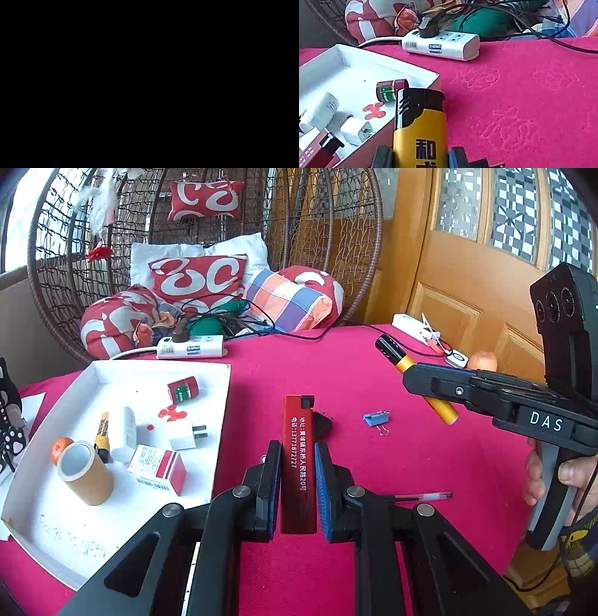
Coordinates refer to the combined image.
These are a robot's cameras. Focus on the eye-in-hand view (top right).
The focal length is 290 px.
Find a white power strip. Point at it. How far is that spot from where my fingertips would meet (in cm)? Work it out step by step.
Where the fingertips would meet: at (421, 158), depth: about 12.9 cm
White power strip: at (441, 44), depth: about 46.0 cm
Ahead = object depth - fingertip depth = 46.0 - 12.9 = 33.1 cm
Right of the fingertips: about 3.4 cm
Down from the fingertips: about -9.1 cm
Distance = sqrt(ahead^2 + right^2 + down^2) = sqrt(33.1^2 + 3.4^2 + (-9.1)^2) = 34.5 cm
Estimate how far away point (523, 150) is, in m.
0.28
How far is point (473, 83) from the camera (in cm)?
40.1
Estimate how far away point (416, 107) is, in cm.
13.2
